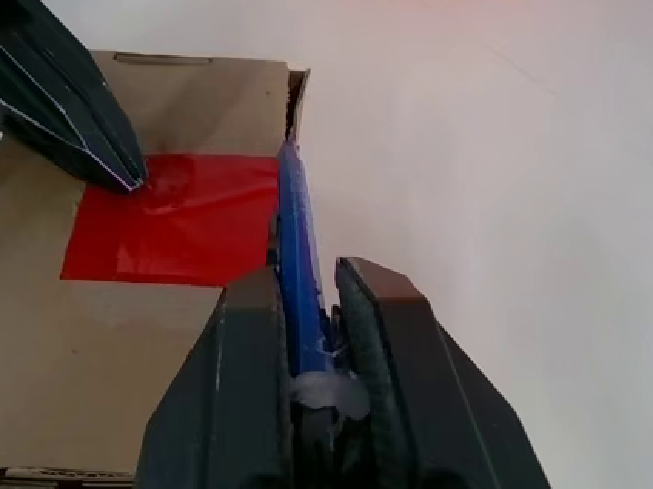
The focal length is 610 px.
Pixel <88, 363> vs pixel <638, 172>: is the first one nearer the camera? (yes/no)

Yes

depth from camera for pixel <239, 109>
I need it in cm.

19.0

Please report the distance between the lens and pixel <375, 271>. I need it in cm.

9.3

